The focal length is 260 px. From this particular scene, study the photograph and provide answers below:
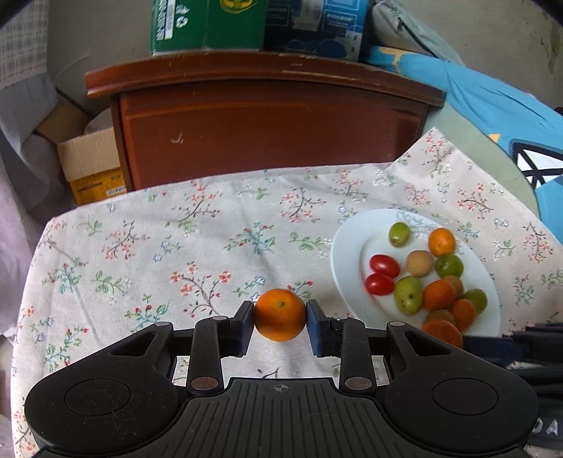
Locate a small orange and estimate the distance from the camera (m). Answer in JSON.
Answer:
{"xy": [280, 314], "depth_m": 0.139}

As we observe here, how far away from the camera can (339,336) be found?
10.4cm

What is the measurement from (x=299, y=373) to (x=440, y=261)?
18.0 centimetres

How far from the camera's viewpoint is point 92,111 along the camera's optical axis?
473 millimetres

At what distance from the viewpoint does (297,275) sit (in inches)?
9.33

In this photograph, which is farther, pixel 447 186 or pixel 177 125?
pixel 447 186

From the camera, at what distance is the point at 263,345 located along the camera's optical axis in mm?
184

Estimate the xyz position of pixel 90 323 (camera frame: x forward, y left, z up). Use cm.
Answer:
(17.0, 16.1, -6.7)

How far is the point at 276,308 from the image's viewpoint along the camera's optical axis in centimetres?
14.1

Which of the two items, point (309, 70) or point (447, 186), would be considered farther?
point (447, 186)

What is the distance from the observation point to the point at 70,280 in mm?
192

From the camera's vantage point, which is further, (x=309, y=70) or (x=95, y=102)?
(x=95, y=102)

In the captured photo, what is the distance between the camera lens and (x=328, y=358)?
0.181m

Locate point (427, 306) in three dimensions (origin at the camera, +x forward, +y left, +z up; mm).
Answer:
(202, -127, -55)

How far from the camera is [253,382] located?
0.197 feet

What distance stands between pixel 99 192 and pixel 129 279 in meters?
0.288

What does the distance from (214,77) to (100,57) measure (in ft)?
1.657

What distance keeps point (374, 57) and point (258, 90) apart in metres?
0.371
